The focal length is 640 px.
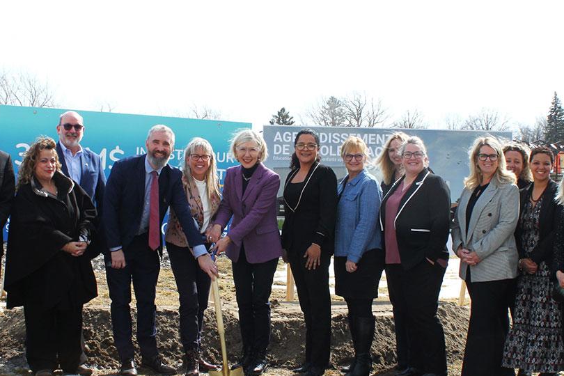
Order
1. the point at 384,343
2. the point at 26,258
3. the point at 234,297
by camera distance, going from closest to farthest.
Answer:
the point at 26,258 < the point at 384,343 < the point at 234,297

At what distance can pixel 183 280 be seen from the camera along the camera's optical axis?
16.7ft

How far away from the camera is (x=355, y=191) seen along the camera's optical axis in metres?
5.21

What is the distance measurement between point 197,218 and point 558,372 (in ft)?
9.99

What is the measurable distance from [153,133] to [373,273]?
207cm

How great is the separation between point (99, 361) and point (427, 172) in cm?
320

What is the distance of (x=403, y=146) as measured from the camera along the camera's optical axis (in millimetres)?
5154

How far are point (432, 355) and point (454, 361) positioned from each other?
0.95 metres

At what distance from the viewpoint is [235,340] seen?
587 cm

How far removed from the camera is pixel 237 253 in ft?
16.8

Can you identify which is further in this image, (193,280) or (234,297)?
(234,297)

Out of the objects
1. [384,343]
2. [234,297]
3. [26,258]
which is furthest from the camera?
[234,297]

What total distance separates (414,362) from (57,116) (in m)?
5.09

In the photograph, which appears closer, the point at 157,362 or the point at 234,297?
the point at 157,362

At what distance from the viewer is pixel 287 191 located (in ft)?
17.2

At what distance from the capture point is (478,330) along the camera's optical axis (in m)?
4.92

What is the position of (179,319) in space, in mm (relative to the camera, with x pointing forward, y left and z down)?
(5706, 928, 1184)

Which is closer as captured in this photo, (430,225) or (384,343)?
(430,225)

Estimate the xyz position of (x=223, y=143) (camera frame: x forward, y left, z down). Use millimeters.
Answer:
(8858, 815, -628)

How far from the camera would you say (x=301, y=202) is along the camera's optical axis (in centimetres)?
513

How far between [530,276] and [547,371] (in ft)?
2.28

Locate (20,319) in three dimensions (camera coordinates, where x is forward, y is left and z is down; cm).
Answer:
(594, 249, 125)

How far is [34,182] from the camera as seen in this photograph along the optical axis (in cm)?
475
